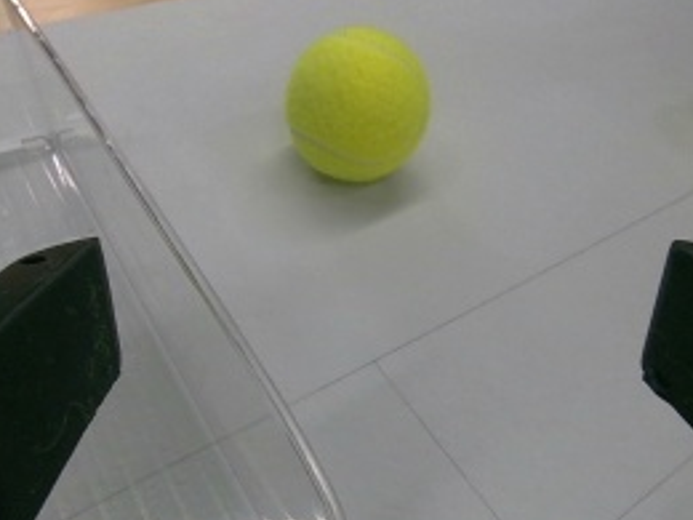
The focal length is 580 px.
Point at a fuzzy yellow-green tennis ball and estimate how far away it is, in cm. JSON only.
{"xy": [358, 97], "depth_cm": 23.4}
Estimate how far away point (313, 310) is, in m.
0.230
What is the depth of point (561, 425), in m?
0.209
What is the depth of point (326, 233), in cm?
25.8
